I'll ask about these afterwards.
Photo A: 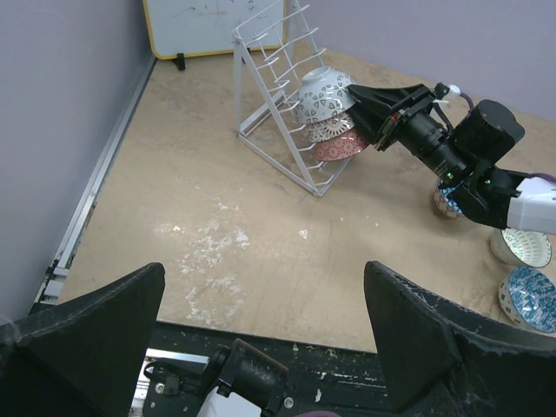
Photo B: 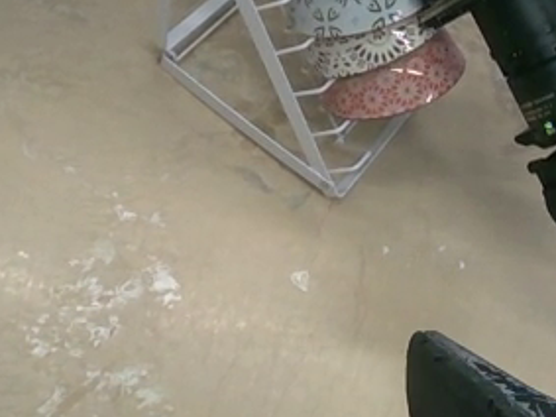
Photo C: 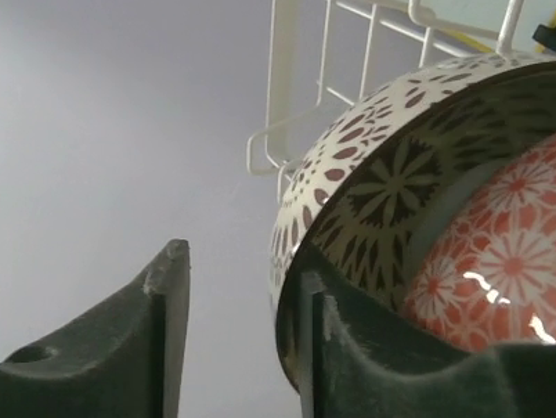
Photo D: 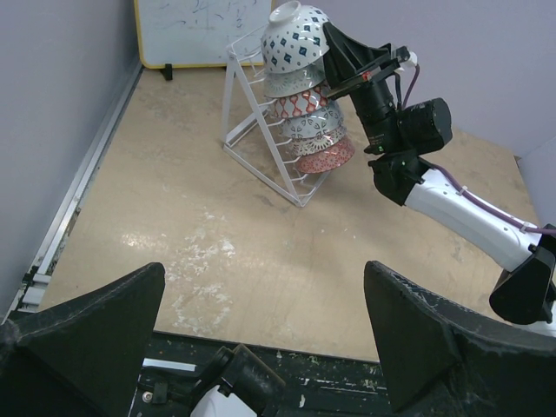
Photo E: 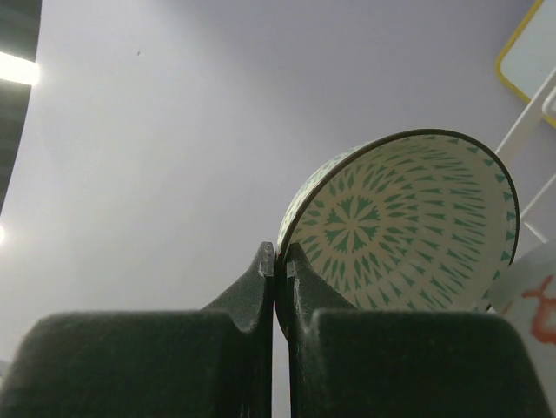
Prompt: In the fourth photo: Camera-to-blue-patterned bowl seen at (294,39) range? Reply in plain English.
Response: From where the picture was taken, the blue-patterned bowl seen at (294,39) is about 47.1 cm away.

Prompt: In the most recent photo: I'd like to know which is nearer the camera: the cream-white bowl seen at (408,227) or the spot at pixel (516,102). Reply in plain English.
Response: Comparing the cream-white bowl seen at (408,227) with the spot at pixel (516,102), the nearer to the camera is the cream-white bowl seen at (408,227).

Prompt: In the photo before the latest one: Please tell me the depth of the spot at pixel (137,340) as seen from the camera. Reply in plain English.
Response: The depth of the spot at pixel (137,340) is 12.1 cm.

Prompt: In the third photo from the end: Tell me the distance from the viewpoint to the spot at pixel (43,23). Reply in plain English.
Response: Looking through the camera, the spot at pixel (43,23) is about 57.9 cm away.

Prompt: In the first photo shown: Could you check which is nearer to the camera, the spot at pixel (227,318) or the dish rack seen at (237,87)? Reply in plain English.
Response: Comparing the spot at pixel (227,318) and the dish rack seen at (237,87), the smaller distance from the camera belongs to the spot at pixel (227,318).

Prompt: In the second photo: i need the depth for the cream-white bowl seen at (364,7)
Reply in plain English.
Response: Relative to the camera, the cream-white bowl seen at (364,7) sits at a depth of 54.5 cm.

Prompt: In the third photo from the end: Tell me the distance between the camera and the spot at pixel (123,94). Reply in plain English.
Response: The camera is separated from the spot at pixel (123,94) by 57.3 cm.

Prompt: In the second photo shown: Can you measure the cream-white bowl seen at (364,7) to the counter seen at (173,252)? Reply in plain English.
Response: Going straight from the cream-white bowl seen at (364,7) to the counter seen at (173,252) covers 22.8 cm.

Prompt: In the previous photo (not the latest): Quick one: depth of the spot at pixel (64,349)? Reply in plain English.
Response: Measured from the camera, the spot at pixel (64,349) is 8.1 cm away.

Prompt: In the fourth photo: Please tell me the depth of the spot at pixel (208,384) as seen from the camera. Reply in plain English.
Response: The depth of the spot at pixel (208,384) is 36.2 cm.

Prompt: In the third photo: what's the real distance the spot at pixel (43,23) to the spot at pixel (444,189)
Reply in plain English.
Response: The estimated distance from the spot at pixel (444,189) to the spot at pixel (43,23) is 57.5 cm.

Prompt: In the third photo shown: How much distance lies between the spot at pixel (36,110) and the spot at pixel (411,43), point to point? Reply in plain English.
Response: The spot at pixel (411,43) lies at a distance from the spot at pixel (36,110) of about 40.6 cm.

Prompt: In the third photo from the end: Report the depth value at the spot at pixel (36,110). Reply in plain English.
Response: The camera is separated from the spot at pixel (36,110) by 58.8 cm.

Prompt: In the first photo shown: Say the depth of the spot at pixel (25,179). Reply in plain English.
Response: The camera is separated from the spot at pixel (25,179) by 40.4 cm.

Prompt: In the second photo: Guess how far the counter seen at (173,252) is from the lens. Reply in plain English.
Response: The camera is separated from the counter seen at (173,252) by 58.3 cm.

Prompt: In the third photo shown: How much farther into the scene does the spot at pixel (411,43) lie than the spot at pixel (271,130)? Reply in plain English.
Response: Measured from the camera, the spot at pixel (411,43) sits behind the spot at pixel (271,130) by 19.6 cm.

